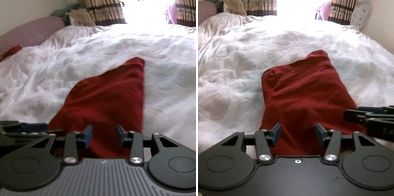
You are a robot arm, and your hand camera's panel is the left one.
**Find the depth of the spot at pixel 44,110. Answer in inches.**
13.1 in

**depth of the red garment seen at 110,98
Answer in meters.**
0.227 m

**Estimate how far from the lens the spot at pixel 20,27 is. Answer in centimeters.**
91.2 cm

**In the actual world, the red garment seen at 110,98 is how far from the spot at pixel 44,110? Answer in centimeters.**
22.9 cm

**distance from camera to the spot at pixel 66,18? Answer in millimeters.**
1403 mm

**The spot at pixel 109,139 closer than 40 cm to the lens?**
yes

